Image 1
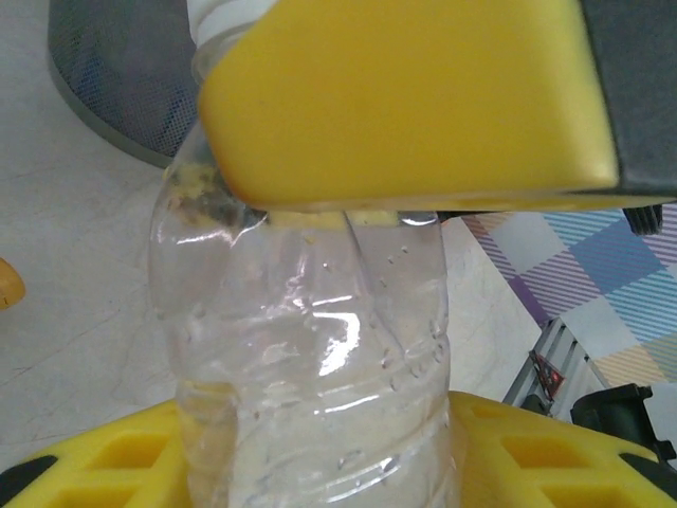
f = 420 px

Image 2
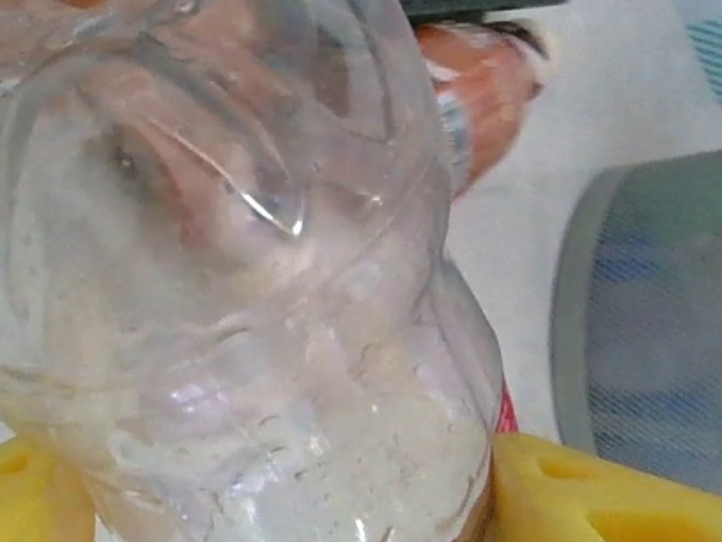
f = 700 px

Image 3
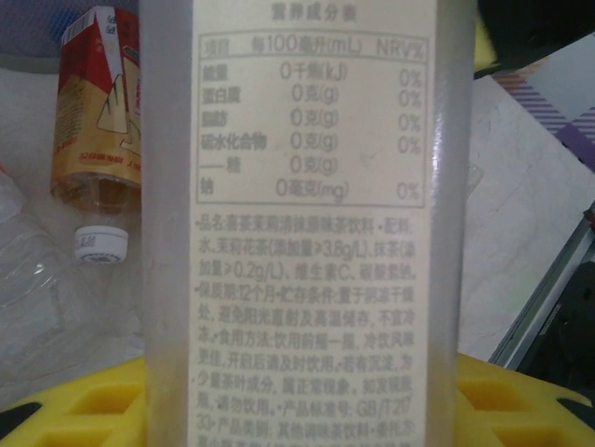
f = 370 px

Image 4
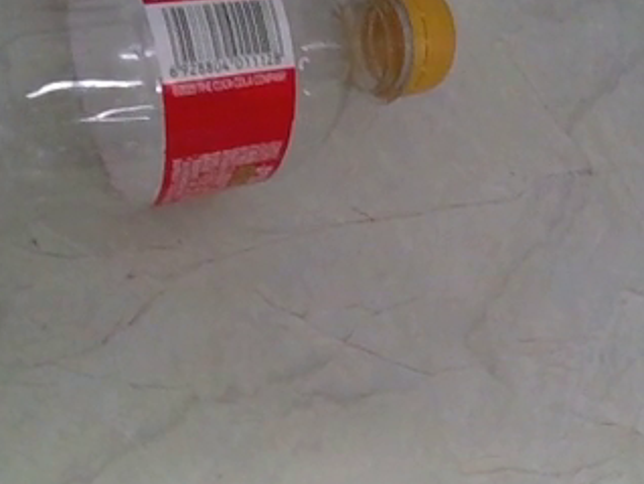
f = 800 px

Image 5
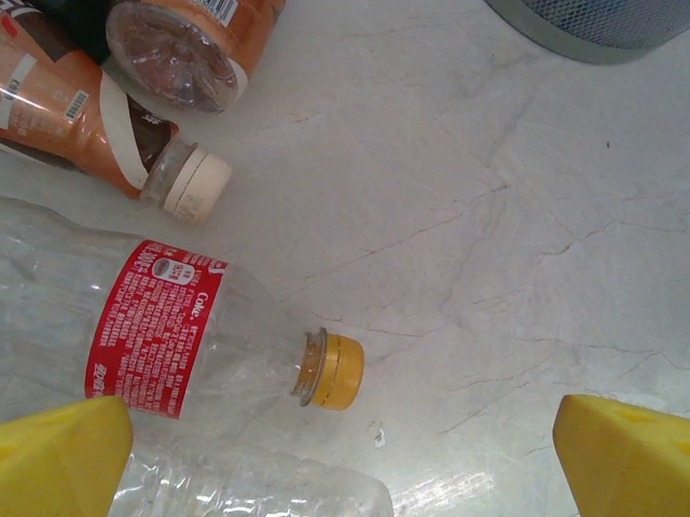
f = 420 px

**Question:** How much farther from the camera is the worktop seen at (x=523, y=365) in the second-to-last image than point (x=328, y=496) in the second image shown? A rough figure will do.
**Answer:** 180 millimeters.

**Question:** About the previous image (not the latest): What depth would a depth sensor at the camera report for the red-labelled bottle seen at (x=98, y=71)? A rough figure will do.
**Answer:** 161 millimeters.

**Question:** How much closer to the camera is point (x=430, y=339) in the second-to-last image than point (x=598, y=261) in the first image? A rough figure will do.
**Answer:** 378 millimeters.

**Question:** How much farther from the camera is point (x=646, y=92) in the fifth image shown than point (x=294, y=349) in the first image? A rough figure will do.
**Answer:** 241 millimeters.

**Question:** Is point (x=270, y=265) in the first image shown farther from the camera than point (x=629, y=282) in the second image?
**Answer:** No.

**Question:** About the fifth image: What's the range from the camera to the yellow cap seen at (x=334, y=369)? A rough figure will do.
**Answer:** 162 millimeters.

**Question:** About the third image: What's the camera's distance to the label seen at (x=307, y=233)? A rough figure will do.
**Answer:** 47 millimeters.

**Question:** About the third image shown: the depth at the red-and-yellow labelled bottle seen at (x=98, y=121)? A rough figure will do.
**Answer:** 230 millimeters.

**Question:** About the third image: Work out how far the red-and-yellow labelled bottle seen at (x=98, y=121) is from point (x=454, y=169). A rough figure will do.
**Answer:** 238 millimeters.

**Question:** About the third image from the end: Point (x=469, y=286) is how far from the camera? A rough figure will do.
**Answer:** 337 millimeters.

